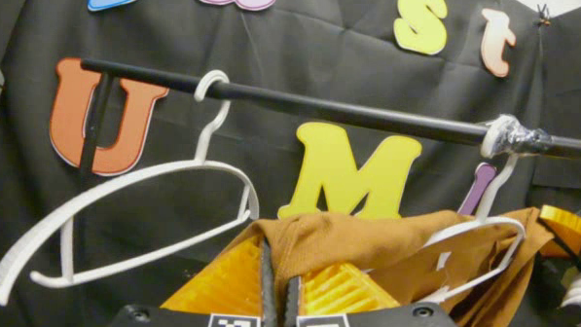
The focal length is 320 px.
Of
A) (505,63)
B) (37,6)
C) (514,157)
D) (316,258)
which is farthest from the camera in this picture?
(505,63)

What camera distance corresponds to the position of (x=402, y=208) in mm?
739

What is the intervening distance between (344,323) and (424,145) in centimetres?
72.9

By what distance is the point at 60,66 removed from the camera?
22.62 inches

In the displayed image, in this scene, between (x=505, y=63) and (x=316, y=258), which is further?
(x=505, y=63)

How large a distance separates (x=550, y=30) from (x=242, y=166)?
1.140m

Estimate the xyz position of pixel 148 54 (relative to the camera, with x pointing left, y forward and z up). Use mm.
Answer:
(321, 616, 260)

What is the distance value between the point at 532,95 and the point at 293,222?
105.1cm

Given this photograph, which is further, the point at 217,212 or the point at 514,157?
the point at 217,212

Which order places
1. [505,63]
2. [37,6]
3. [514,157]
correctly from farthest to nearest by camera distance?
[505,63], [37,6], [514,157]

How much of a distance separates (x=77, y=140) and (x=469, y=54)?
3.440 feet

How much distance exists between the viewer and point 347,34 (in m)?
0.681

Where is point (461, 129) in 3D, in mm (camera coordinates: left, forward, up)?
(-114, 189, 20)

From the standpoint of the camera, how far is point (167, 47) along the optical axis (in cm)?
62.1

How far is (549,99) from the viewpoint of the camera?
0.758m

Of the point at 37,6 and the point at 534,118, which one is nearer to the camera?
the point at 37,6

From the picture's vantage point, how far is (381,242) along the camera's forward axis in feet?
0.493

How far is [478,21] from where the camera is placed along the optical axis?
73.1cm

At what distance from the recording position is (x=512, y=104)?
779mm

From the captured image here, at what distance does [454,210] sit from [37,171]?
107.8 centimetres

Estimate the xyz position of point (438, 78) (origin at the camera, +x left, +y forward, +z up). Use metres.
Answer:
(-0.388, 0.730, 0.233)

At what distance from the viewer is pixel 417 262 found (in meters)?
0.187
